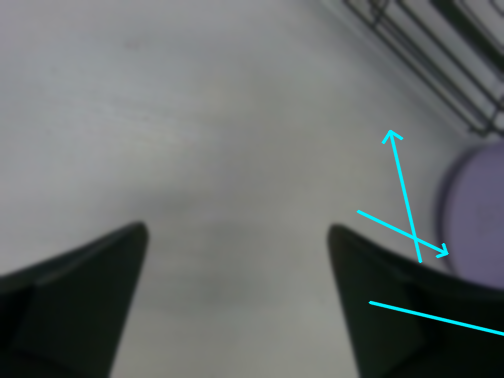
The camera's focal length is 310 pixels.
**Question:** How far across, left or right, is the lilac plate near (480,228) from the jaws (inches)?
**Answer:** Right: 11.7 inches.

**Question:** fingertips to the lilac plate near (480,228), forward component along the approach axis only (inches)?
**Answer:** About 5.1 inches.

